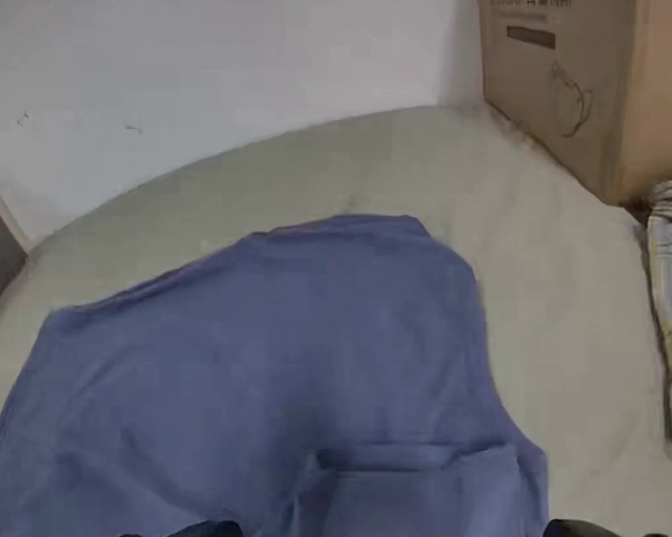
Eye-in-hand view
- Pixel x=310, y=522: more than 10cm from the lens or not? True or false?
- True
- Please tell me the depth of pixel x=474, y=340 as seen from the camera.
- Around 31.0cm
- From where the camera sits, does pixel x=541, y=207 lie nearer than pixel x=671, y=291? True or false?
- False
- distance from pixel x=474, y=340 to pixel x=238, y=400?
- Around 22.0cm
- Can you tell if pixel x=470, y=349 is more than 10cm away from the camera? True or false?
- True
